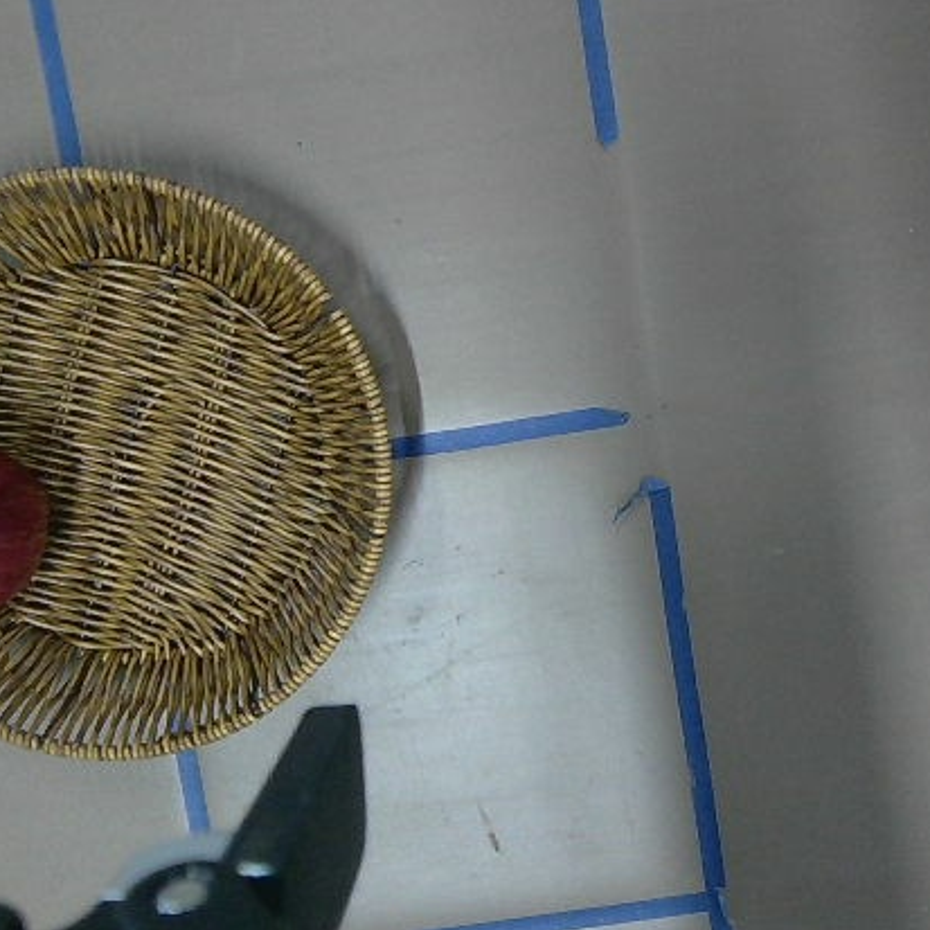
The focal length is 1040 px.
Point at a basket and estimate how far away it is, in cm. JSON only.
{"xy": [104, 325], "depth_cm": 46.1}
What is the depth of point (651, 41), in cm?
45.7
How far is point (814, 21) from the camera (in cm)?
45.6
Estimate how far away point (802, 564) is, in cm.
47.6
